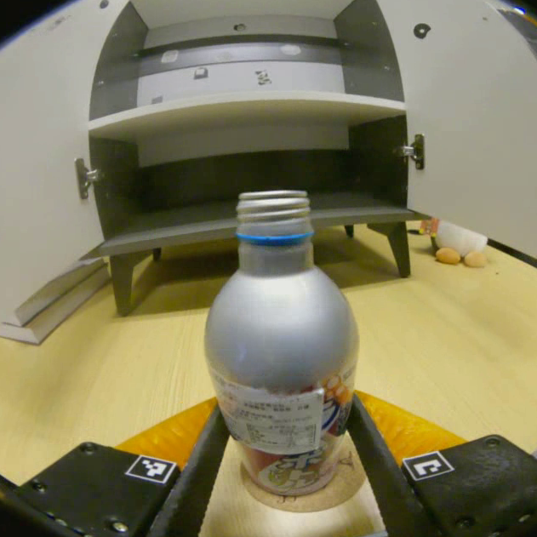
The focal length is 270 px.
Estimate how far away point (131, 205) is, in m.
0.415
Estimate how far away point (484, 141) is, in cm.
19.4
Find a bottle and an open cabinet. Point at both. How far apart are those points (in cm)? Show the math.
Bottle: at (282, 351), depth ≈ 8.2 cm
Open cabinet: at (248, 111), depth ≈ 32.3 cm
Gap across the image ≈ 30.7 cm
Depth gap = 32.3 − 8.2 = 24.1 cm
Straight-line distance = √(gap across the image² + depth gap²) = √(30.7² + 24.1²) = 39.0 cm
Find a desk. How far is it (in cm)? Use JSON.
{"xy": [471, 342], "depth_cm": 26.0}
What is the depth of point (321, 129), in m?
0.493
